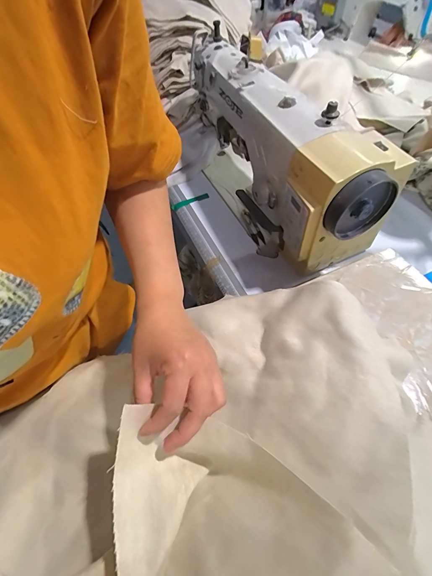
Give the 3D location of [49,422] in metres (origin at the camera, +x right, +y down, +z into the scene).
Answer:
(-0.206, 0.167, 0.358)

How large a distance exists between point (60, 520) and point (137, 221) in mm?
321

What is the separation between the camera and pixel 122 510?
0.792 ft

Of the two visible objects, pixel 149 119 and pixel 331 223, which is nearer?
pixel 149 119

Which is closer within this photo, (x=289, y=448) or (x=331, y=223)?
(x=289, y=448)

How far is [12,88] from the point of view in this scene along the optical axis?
0.153m

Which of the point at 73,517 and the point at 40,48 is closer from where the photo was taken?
the point at 40,48

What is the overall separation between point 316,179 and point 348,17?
1262 mm

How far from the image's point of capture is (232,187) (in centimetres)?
68.7

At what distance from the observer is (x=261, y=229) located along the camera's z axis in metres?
0.609

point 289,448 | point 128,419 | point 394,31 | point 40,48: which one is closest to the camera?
point 40,48

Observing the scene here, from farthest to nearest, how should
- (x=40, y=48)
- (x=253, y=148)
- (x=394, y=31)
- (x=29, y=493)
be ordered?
(x=394, y=31), (x=253, y=148), (x=29, y=493), (x=40, y=48)

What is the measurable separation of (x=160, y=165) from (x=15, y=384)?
0.940 feet

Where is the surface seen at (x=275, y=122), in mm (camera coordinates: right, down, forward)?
(93, -257, 449)

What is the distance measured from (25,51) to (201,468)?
0.333 m

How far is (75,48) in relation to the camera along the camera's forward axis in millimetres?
168

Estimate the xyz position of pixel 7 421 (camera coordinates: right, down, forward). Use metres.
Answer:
(-0.267, 0.171, 0.371)

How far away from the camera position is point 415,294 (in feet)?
1.370

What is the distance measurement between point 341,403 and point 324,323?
85mm

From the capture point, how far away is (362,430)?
0.261 m

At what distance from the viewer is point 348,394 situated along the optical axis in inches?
10.98

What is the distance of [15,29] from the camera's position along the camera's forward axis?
144mm

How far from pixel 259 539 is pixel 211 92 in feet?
2.364
